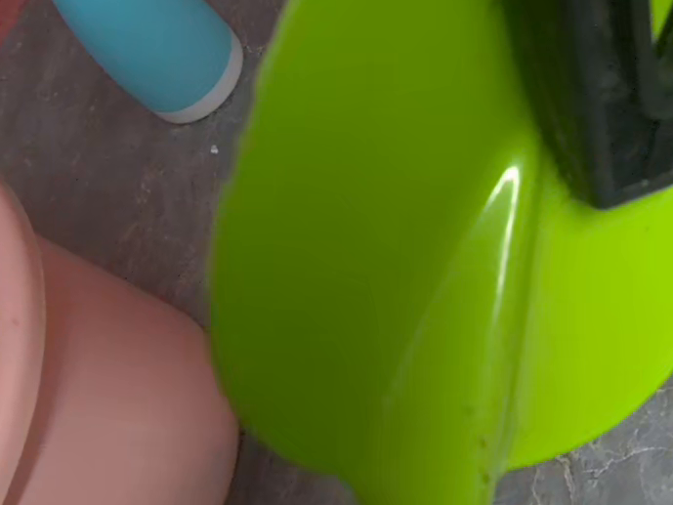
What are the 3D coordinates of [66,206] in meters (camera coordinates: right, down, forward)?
(-0.195, -0.034, 0.560)

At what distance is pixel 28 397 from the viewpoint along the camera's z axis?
25.3 centimetres

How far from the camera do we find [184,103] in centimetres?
51.0

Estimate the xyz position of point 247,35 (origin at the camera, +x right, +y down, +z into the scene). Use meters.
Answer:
(-0.063, -0.159, 0.537)

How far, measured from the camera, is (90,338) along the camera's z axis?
300 millimetres

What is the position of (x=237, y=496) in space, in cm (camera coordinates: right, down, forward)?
(-5.1, 13.2, 40.9)

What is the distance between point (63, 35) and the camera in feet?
2.089

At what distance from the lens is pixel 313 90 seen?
0.057 meters

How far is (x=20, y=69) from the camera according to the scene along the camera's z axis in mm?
645

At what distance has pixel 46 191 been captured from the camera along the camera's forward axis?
576mm

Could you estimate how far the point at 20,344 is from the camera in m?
0.257

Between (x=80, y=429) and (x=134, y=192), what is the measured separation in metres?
0.268

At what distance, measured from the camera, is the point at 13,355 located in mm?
256
